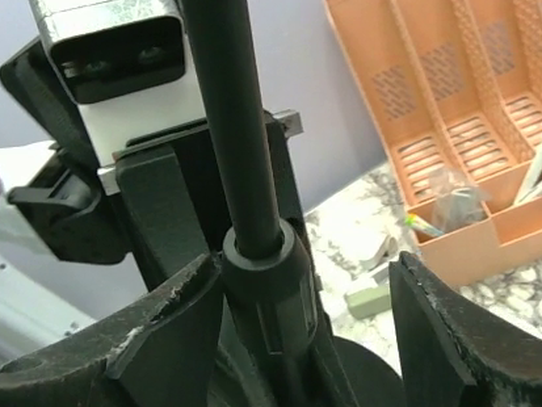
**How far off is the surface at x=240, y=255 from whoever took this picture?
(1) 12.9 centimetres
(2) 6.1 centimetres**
(1) 12.9 centimetres

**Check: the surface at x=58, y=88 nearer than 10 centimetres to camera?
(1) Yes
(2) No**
(2) No

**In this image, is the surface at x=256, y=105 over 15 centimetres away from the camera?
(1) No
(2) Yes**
(1) No

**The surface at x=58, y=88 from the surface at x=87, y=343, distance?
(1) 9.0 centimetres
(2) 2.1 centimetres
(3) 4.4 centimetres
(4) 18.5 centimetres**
(4) 18.5 centimetres

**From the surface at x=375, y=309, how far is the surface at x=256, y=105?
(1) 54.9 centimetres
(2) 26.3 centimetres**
(1) 54.9 centimetres

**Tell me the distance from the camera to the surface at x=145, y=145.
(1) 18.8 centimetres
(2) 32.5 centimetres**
(1) 18.8 centimetres

